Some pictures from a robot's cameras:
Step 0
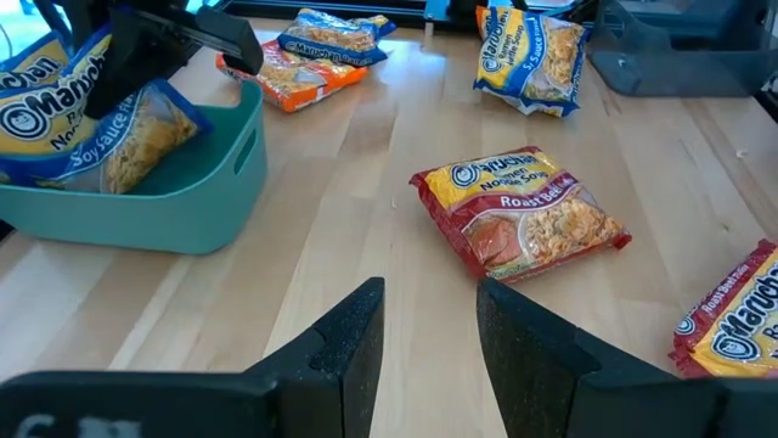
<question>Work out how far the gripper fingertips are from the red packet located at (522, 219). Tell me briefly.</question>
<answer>Close to 7.6 inches.</answer>
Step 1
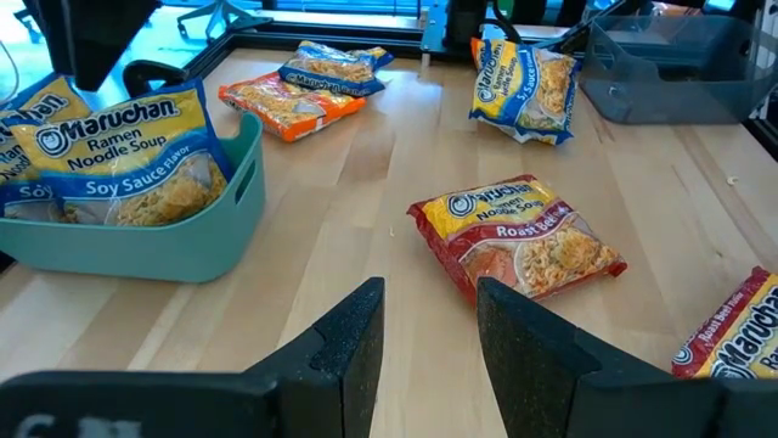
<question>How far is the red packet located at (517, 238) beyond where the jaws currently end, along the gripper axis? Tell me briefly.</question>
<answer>About 6.9 inches along the axis.</answer>
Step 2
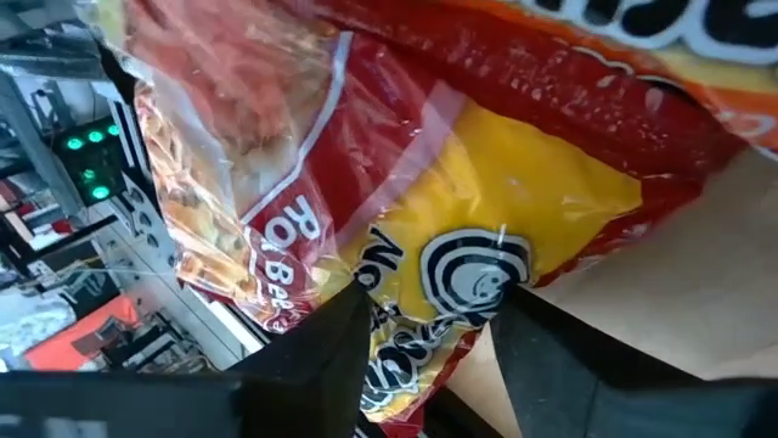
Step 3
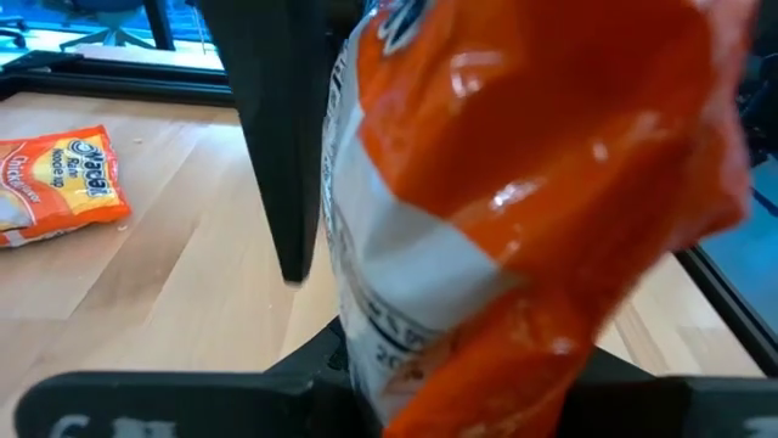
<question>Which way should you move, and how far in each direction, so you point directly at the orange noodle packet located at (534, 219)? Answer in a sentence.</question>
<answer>The offset is 0.3 inches right and 1.5 inches up.</answer>
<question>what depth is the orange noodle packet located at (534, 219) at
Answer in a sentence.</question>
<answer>Its depth is about 1.9 inches.</answer>
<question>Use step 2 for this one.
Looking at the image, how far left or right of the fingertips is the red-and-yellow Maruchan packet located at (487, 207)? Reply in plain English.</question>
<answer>Roughly 0.4 inches right for the red-and-yellow Maruchan packet located at (487, 207).</answer>
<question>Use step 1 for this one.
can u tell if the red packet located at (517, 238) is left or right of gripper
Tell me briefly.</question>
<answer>Easy: right.</answer>
